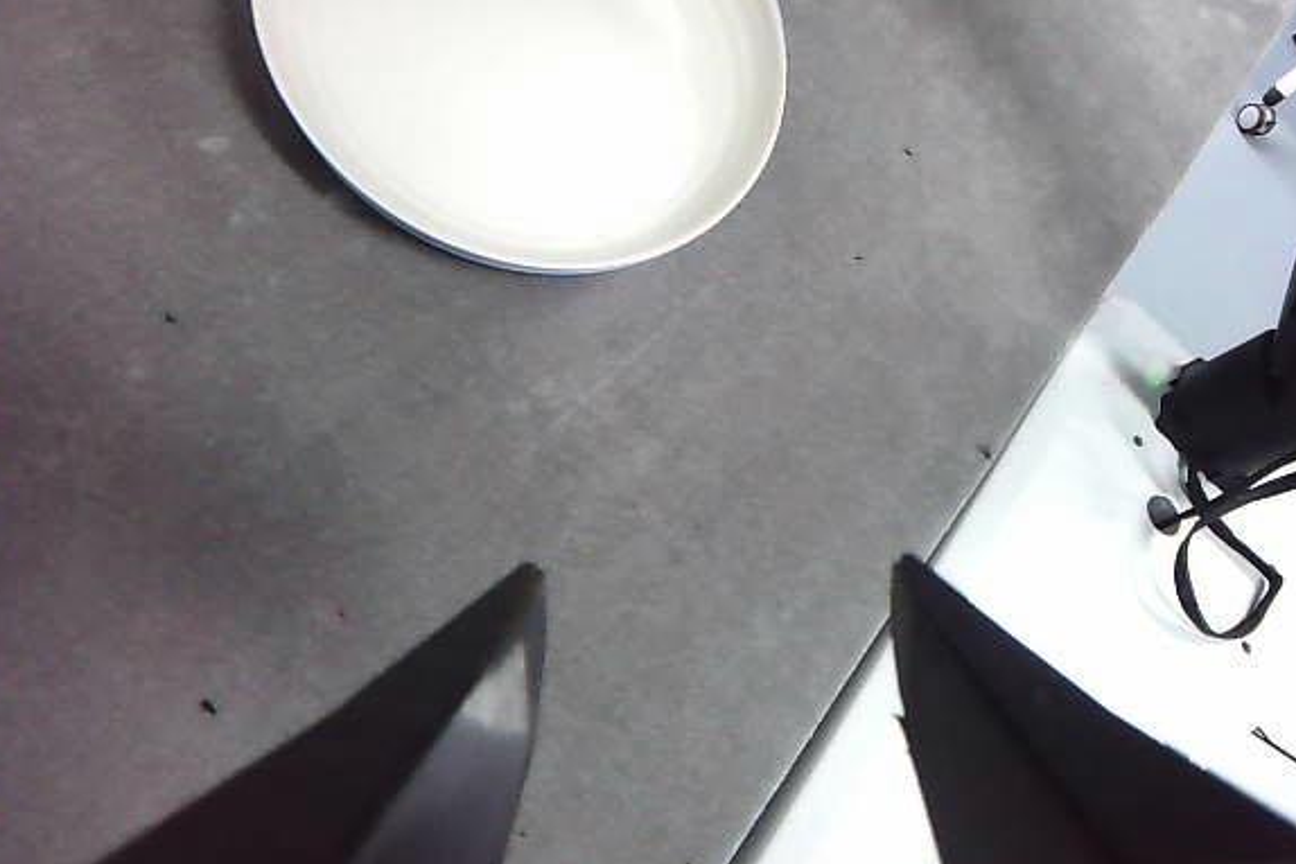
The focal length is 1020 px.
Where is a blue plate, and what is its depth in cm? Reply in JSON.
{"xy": [513, 258], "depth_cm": 37.4}
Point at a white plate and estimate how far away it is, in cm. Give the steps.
Pixel: (513, 25)
Edge pixels: (256, 38), (784, 38)
Span in pixels = 784 − 256 = 528 px
Actual span ≈ 22.5 cm
Distance = focal length × actual span ÷ span in pixels = 1020 × 22.5 ÷ 528 = 43.5 cm
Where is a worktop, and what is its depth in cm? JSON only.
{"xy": [324, 432], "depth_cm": 33.7}
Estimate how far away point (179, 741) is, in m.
0.28
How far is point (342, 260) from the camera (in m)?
0.36
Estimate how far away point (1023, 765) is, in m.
0.08
